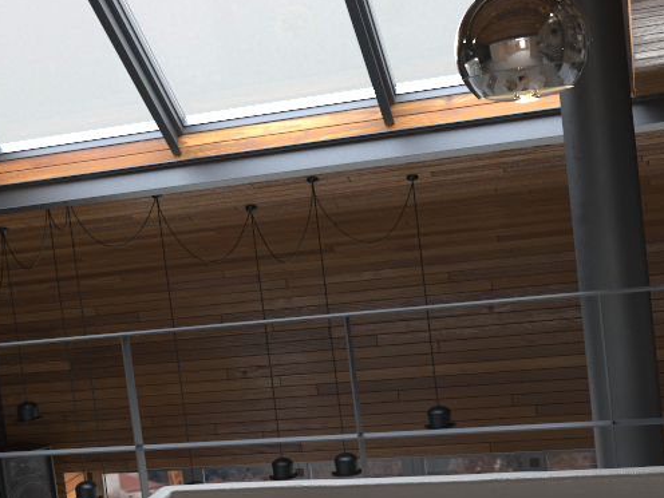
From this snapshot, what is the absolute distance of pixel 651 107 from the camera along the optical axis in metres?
6.58

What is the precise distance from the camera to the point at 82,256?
8940mm

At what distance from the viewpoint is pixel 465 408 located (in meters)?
9.15

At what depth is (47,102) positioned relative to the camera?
7189mm

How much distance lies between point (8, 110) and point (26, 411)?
227 cm

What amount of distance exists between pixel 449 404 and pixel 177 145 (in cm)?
328

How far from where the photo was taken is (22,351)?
32.6ft

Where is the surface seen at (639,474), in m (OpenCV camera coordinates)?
(0.78, 0.58, 3.13)

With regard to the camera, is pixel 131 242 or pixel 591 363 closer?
pixel 591 363

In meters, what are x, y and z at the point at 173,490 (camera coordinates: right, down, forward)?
(-0.46, 0.71, 3.43)

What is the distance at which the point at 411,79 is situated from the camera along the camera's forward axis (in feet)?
22.7

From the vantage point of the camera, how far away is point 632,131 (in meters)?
5.04

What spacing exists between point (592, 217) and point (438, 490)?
6.88 feet

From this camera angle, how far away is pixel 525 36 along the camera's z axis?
1.30 metres

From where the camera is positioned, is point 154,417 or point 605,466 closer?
point 605,466

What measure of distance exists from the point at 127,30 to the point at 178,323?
3.57 meters

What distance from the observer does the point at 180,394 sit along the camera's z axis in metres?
9.65

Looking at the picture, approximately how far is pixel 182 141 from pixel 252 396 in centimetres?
295

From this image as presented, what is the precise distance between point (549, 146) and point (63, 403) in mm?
4849

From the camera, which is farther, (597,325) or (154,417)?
(154,417)

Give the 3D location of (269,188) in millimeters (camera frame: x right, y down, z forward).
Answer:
(-405, -393, 7690)

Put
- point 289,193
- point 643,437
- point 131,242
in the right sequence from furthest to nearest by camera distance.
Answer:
point 131,242 → point 289,193 → point 643,437

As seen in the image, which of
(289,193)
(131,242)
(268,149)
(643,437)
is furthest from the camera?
(131,242)
